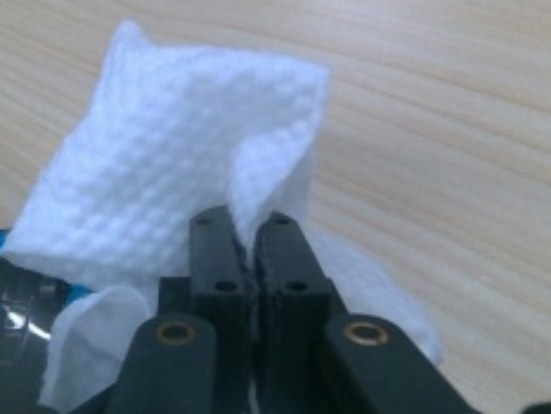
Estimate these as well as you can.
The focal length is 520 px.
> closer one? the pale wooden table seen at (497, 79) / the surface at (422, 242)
The surface at (422, 242) is closer.
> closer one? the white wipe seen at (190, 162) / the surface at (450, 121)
The white wipe seen at (190, 162) is closer.
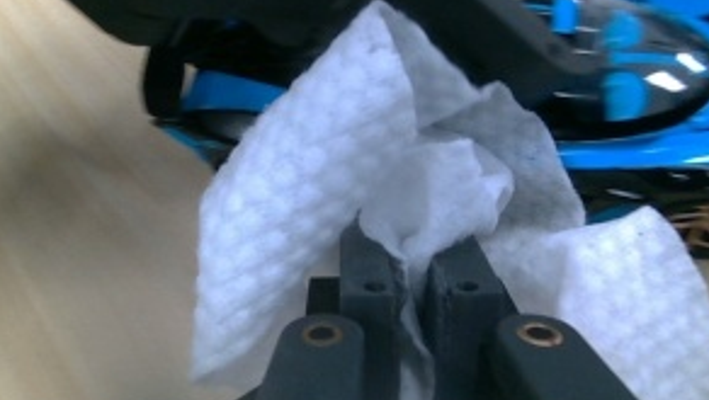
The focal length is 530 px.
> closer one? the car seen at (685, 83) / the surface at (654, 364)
The surface at (654, 364) is closer.
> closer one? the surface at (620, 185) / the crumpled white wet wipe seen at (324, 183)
The crumpled white wet wipe seen at (324, 183) is closer.
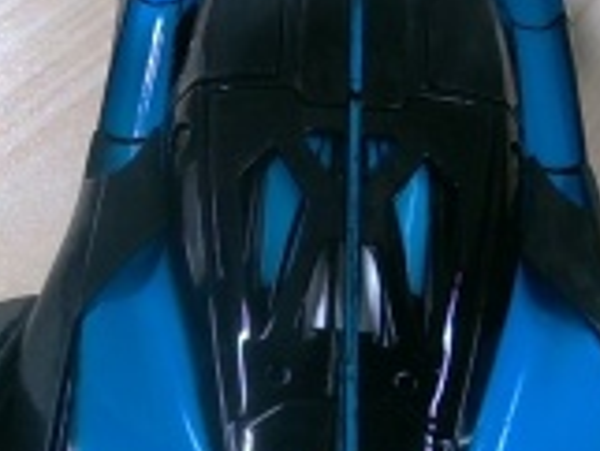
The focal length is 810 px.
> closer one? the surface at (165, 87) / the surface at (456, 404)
The surface at (456, 404) is closer.
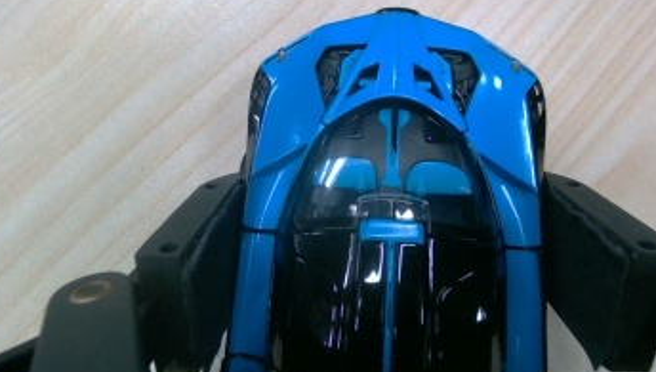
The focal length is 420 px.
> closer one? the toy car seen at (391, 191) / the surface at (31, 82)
The toy car seen at (391, 191) is closer.
